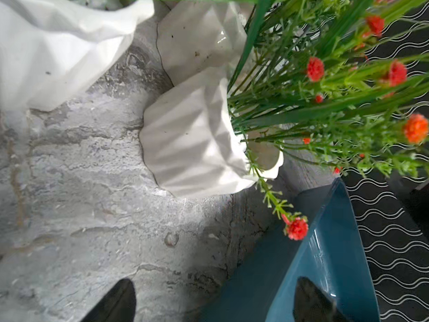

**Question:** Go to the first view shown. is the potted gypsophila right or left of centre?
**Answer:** Right

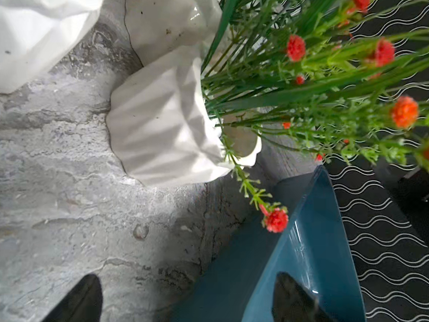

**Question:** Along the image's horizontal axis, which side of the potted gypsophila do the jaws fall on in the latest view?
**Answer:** Left

